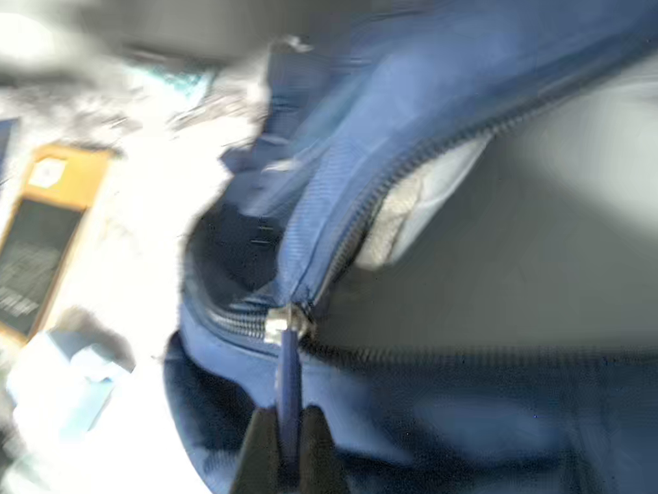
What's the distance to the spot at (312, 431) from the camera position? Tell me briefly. Roughly 8.9 cm from the viewpoint.
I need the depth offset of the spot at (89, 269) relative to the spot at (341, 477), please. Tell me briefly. It's 38.1 cm deeper.
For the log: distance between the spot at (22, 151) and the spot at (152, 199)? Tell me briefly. Just about 23.5 cm.
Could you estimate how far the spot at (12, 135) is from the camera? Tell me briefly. Looks like 54.5 cm.
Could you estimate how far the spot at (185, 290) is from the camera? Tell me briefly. Close to 15.4 cm.
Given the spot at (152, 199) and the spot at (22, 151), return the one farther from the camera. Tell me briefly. Looks like the spot at (22, 151).
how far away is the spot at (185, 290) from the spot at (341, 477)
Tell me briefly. Approximately 9.4 cm.
